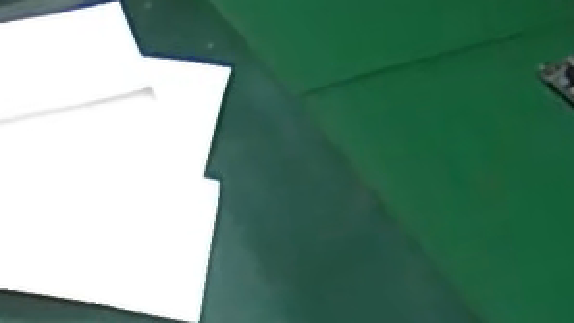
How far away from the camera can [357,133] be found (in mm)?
317

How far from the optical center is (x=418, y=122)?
0.326 meters

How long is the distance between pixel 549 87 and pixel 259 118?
0.096 metres

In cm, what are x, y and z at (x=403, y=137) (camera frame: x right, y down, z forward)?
(3.4, -0.7, 31.9)

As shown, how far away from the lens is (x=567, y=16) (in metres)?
0.379

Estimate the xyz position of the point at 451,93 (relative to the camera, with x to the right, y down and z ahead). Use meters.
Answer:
(0.050, -0.021, 0.339)

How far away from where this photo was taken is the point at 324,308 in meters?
0.264

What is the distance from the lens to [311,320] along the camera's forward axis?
10.28 inches

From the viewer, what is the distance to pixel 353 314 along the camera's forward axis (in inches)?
10.34

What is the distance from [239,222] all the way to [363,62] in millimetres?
88

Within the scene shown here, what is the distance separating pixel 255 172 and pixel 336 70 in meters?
0.064

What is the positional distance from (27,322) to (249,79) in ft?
0.346

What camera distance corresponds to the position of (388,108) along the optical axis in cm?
33.0

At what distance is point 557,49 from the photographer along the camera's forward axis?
36.5 cm

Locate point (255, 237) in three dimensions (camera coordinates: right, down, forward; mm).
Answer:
(-8, 19, 280)

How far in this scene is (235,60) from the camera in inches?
12.86

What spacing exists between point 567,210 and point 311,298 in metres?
0.085
